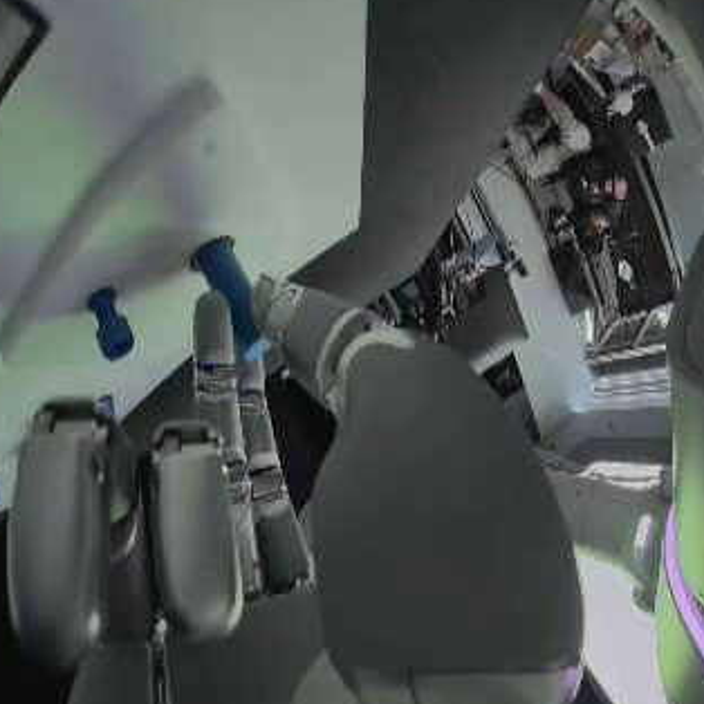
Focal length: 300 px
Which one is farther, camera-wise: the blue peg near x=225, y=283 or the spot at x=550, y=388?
spot at x=550, y=388
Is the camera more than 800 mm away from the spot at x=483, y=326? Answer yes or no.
yes
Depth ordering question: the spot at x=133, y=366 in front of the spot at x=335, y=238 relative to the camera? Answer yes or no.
yes
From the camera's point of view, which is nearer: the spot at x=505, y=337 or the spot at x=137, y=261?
spot at x=137, y=261
